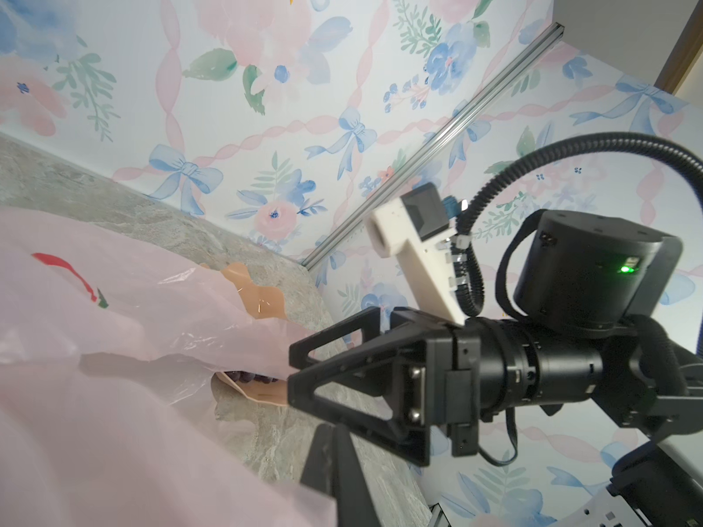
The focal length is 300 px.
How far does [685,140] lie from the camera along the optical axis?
0.660 metres

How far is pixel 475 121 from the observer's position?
898mm

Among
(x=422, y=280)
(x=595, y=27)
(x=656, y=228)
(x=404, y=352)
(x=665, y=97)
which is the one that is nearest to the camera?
(x=404, y=352)

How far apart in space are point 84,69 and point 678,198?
3.563 ft

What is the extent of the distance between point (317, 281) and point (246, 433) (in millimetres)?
652

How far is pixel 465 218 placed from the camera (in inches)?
7.98

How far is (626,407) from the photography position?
0.647 ft

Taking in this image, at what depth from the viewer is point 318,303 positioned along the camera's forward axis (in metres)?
0.898

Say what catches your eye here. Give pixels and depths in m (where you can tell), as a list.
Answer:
- dish (259, 299): 0.555 m
- bag (57, 365)

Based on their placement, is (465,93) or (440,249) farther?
(465,93)

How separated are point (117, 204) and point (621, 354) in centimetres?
64.4

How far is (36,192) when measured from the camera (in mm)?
368

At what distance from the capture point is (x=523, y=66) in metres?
0.849

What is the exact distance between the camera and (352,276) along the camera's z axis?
973 mm

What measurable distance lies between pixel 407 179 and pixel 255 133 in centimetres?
51.1

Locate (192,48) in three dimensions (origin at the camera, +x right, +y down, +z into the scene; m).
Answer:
(-0.252, -0.319, 0.458)

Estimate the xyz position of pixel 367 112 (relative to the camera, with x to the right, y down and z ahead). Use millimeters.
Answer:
(39, -347, 731)

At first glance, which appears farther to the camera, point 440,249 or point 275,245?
point 275,245
